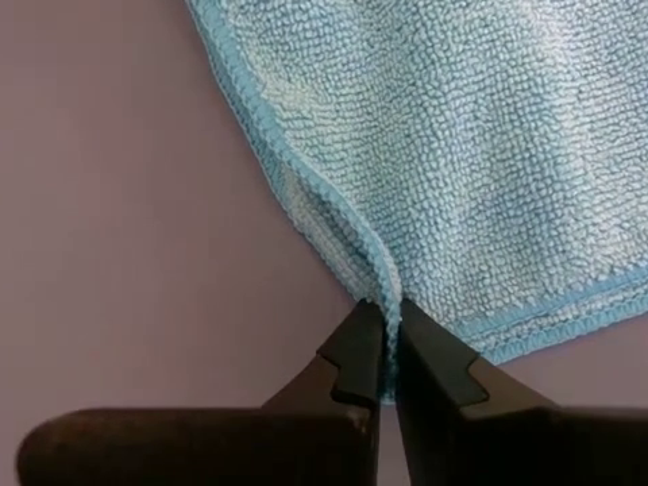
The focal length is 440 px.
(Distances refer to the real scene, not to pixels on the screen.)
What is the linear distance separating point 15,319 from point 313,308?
0.330 ft

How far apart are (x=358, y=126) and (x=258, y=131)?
0.100 feet

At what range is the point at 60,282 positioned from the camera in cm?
14.8

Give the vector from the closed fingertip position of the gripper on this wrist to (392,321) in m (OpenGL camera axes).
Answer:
(0.000, 0.002, 0.017)

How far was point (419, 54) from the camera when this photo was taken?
12.5cm

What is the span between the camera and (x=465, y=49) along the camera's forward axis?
12.4 cm

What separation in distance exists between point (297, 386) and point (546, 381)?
89 millimetres

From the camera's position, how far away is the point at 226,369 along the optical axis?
133 mm

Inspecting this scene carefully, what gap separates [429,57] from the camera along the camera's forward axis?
125 mm

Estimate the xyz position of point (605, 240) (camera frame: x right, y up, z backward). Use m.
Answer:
(0.078, 0.001, -0.119)

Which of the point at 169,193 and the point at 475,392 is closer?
the point at 475,392

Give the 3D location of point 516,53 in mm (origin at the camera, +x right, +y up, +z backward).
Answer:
(56, 55, -125)

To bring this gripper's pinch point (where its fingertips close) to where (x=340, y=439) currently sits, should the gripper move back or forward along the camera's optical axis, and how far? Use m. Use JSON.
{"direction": "back", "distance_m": 0.075}

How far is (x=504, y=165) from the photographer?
12.4 cm

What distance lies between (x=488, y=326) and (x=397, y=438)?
0.133ft

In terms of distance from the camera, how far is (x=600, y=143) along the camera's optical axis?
0.407ft

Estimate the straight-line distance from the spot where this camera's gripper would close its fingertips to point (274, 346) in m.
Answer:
0.039

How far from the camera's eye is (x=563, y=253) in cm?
11.9

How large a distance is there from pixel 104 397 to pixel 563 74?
0.170m

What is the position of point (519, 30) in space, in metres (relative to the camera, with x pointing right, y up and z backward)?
(0.057, 0.062, -0.125)

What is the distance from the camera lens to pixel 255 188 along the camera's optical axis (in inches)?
5.66

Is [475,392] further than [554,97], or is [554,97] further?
[554,97]

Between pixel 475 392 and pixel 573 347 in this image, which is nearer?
pixel 475 392

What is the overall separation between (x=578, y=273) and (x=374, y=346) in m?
0.075

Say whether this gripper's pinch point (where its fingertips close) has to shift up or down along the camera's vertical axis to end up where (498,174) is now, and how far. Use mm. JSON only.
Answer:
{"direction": "up", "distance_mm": 39}
